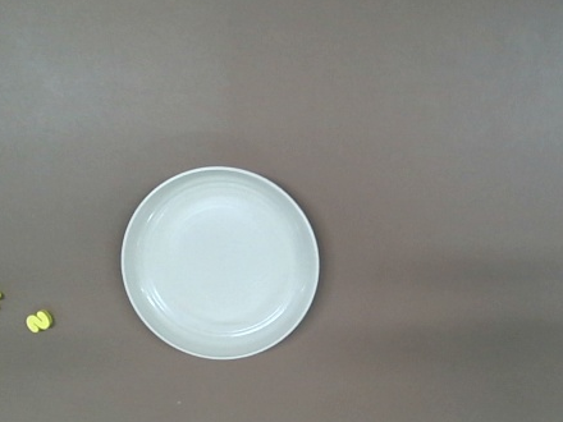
Let's figure out how wide the beige plate is. Give it in m. No need to be exact. Digits only.

0.20

